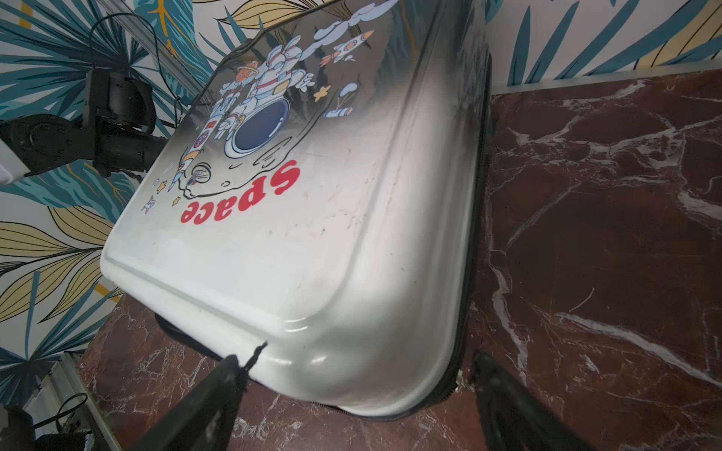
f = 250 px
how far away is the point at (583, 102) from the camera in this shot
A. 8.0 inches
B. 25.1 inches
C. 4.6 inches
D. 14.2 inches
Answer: D
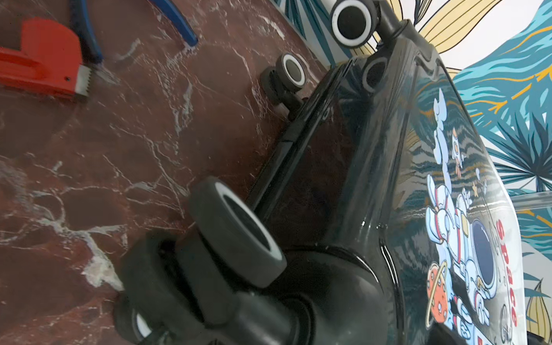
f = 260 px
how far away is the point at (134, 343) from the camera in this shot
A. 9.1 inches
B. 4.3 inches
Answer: A
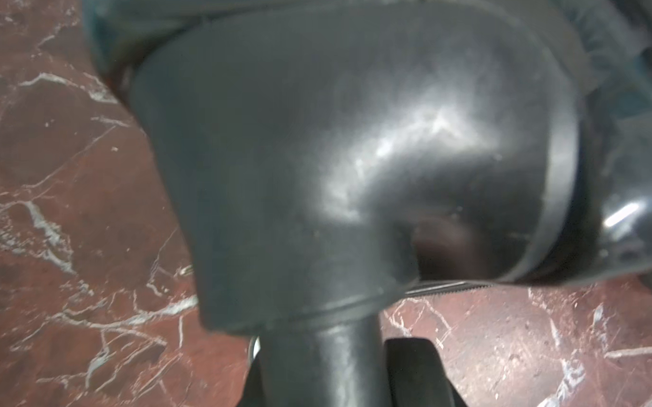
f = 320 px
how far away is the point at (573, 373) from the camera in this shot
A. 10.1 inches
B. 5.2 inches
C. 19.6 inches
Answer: A
